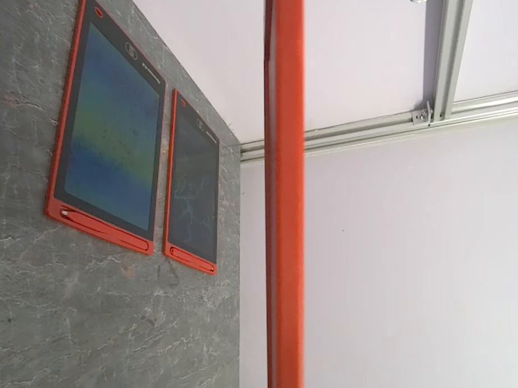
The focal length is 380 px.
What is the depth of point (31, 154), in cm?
29.9
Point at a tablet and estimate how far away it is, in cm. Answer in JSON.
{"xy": [103, 180], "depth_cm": 37.2}
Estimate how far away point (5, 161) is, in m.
0.277
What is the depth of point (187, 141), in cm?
54.7
